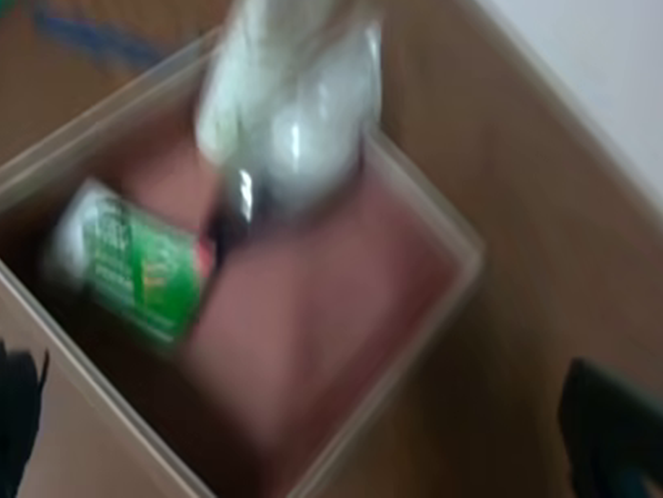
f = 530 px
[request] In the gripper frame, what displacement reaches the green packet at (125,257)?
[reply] Left 0.097 metres, down 0.077 metres, forward 0.181 metres
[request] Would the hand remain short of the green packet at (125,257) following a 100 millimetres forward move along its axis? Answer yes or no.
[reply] Yes
